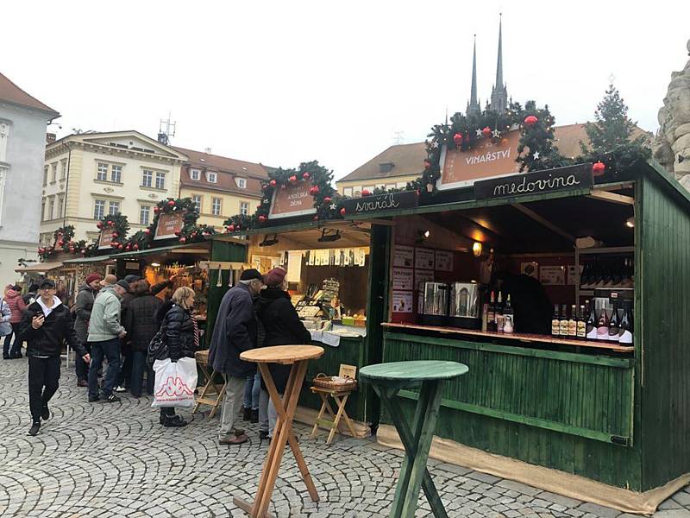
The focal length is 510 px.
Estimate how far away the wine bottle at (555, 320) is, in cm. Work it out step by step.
Endpoints: (555, 305), (555, 336)
Actual size ≈ 26.6 cm
Apparent size = 336 − 305 = 31 px
Depth = focal length × actual size ÷ apparent size = 510 × 26.6 ÷ 31 = 437.6 cm
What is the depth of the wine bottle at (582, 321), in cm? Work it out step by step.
Endpoints: (581, 304), (581, 337)
Actual size ≈ 28.3 cm
Apparent size = 337 − 304 = 33 px
Depth = focal length × actual size ÷ apparent size = 510 × 28.3 ÷ 33 = 437.4 cm
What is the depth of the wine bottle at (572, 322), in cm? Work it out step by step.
Endpoints: (572, 305), (572, 336)
Actual size ≈ 26.8 cm
Apparent size = 336 − 305 = 31 px
Depth = focal length × actual size ÷ apparent size = 510 × 26.8 ÷ 31 = 440.9 cm
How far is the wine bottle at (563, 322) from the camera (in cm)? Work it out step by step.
Endpoints: (564, 304), (563, 336)
Actual size ≈ 27.4 cm
Apparent size = √((564 − 563)² + (336 − 304)²) = 32 px
Depth = focal length × actual size ÷ apparent size = 510 × 27.4 ÷ 32 = 436.7 cm
